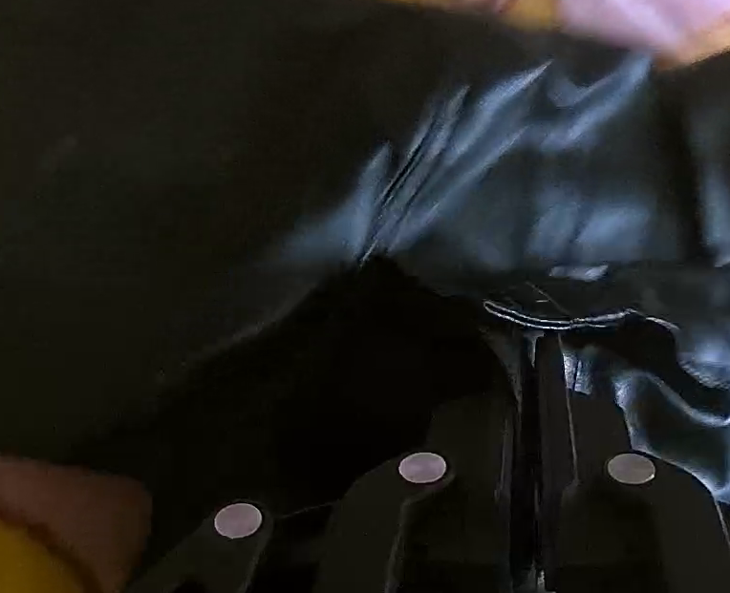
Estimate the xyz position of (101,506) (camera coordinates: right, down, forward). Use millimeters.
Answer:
(-62, 48, 119)

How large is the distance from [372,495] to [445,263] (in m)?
0.09

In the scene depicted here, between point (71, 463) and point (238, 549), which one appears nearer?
point (238, 549)

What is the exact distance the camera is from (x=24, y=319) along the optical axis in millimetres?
113

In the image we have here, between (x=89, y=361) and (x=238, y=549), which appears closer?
(x=238, y=549)

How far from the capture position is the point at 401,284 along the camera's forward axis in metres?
0.15

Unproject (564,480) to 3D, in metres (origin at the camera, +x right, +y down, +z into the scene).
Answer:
(0.028, 0.028, 0.080)

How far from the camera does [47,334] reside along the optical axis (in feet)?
0.37

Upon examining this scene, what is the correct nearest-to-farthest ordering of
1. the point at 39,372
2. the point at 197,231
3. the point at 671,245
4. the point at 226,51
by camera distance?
the point at 39,372 < the point at 197,231 < the point at 226,51 < the point at 671,245

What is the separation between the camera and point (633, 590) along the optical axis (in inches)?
2.63

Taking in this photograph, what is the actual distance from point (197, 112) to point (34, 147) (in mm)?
45

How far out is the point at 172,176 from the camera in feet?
0.44

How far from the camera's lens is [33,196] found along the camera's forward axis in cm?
12.4

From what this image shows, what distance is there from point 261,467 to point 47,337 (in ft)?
0.18

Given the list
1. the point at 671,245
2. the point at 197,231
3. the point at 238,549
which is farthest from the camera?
the point at 671,245

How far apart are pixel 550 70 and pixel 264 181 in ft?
0.36

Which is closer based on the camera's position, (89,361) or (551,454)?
(551,454)

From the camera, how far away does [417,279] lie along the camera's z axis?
0.15 meters

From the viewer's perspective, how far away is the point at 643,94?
215 millimetres

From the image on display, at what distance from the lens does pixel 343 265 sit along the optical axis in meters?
0.14

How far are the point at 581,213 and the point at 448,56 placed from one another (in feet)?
0.22

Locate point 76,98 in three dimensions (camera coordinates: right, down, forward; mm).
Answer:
(-80, -47, 137)

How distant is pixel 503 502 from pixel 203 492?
0.07 meters
